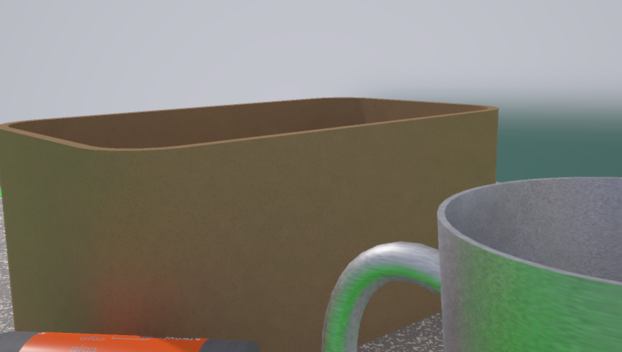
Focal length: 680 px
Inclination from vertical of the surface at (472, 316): 4 deg
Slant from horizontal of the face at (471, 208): 86 deg
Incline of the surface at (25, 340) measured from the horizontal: 4 deg
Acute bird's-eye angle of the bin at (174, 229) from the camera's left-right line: 42 deg
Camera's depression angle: 11 deg
